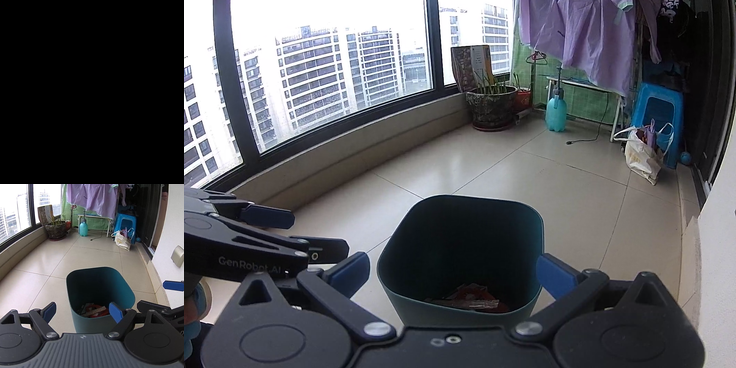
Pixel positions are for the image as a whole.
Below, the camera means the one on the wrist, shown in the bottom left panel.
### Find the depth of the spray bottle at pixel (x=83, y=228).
The depth is 141.3 cm.

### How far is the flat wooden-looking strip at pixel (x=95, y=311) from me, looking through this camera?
Roughly 46.4 cm from the viewpoint.

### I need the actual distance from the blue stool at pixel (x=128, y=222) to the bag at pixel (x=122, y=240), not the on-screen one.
Around 34.7 cm.

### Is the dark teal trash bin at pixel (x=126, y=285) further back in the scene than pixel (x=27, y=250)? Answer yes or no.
no

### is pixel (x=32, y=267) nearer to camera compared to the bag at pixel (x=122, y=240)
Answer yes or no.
yes

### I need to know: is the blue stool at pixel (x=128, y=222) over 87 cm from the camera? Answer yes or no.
yes

